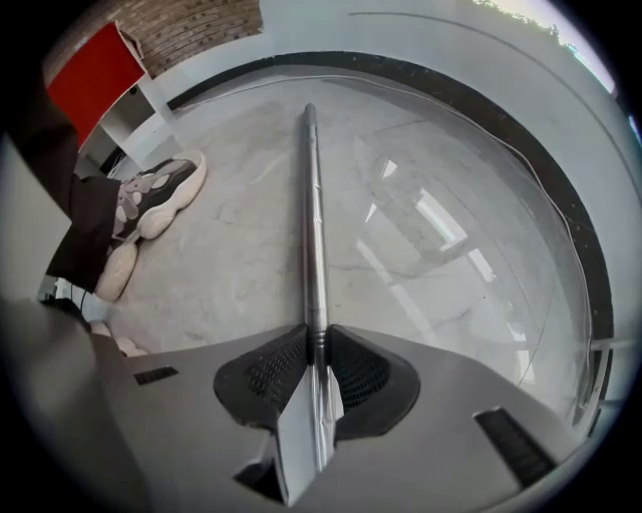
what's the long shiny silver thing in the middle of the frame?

a metal rod or pole

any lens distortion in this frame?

Yes, it has strong fisheye distortion with dark, vignetted corners.

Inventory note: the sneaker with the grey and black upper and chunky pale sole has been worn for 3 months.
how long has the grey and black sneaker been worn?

It has been worn for 3 months.

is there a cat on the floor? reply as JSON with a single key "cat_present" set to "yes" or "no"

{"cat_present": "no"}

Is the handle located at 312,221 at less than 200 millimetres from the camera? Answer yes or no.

yes

